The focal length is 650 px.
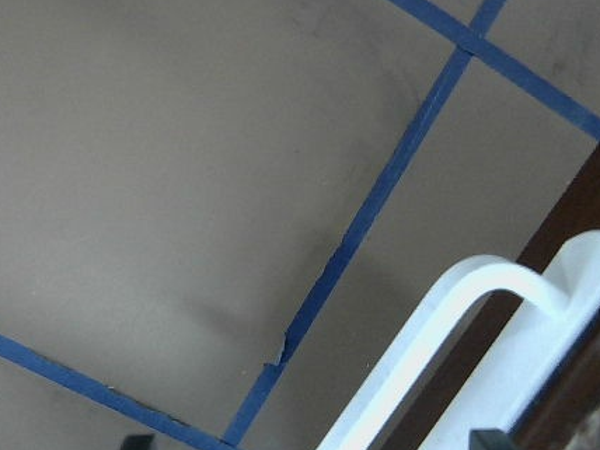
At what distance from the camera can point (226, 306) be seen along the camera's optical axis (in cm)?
32.9

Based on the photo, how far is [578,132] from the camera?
0.343 m

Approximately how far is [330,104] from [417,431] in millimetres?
165

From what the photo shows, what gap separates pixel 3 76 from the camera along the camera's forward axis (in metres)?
0.288

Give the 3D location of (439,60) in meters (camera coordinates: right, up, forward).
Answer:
(0.069, 0.081, 0.322)

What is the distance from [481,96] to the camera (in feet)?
1.081

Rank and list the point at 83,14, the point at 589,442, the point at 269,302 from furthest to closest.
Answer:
the point at 269,302, the point at 83,14, the point at 589,442

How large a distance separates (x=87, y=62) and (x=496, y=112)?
0.202 metres

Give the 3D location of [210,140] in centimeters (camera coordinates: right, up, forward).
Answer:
(-4.3, 4.1, 31.1)

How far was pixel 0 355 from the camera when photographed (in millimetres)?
314

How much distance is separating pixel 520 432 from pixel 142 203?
0.666ft

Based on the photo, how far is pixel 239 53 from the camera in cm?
30.4

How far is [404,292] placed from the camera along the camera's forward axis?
13.55 inches

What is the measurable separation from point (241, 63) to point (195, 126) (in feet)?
0.122

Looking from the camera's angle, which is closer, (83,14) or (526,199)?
(83,14)

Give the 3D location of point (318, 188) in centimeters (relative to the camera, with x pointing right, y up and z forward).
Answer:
(0.9, 1.8, 32.5)

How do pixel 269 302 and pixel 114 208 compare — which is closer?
pixel 114 208

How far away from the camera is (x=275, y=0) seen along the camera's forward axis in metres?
0.302

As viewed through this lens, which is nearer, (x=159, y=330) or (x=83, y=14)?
(x=83, y=14)

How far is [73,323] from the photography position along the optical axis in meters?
0.317

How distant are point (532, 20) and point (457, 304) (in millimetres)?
204

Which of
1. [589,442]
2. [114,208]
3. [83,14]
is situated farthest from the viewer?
[114,208]

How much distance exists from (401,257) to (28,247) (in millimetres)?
186
